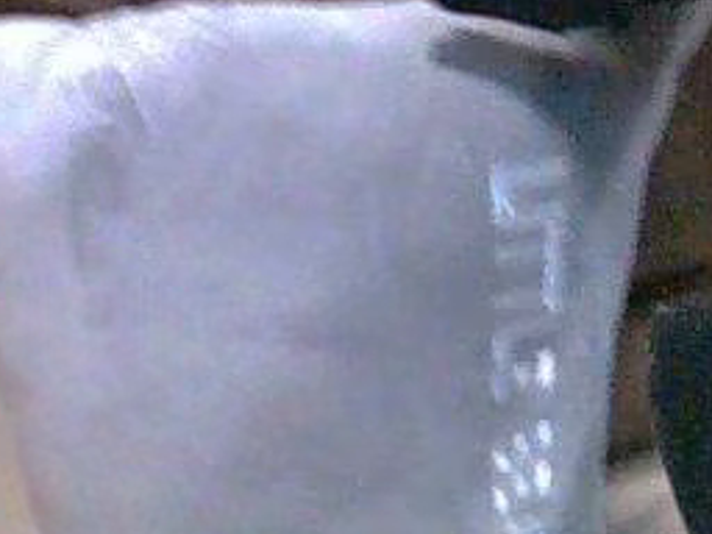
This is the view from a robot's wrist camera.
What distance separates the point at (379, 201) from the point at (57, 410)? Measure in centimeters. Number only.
14.3
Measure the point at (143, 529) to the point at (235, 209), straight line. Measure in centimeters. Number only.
12.8
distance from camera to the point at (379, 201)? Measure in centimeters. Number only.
35.8
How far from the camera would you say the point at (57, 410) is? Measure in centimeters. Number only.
40.2
